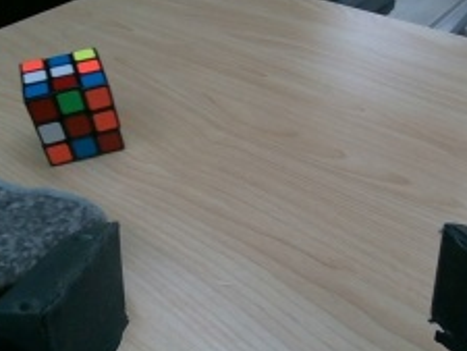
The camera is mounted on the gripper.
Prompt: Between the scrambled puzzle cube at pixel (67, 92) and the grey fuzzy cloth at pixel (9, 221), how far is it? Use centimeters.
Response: ~11.9 centimeters

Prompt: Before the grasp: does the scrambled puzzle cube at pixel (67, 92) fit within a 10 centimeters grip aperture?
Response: yes

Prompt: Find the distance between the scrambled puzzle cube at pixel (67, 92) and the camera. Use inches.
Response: ~11.7 inches

